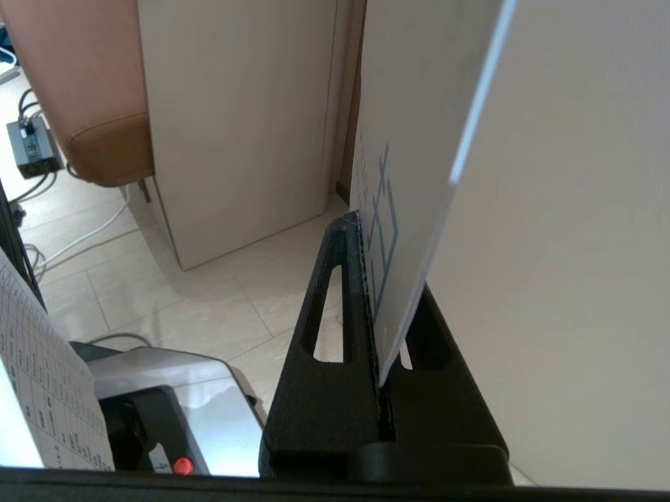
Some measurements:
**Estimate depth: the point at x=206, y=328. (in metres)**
Around 1.008 m

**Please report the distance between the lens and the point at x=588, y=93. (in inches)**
Around 16.0 in

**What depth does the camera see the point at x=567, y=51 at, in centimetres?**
Around 40.0 cm

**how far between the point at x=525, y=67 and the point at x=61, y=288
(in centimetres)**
Around 108.1 cm

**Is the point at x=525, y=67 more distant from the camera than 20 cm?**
Yep

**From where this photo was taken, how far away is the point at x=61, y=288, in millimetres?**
Around 1057 mm

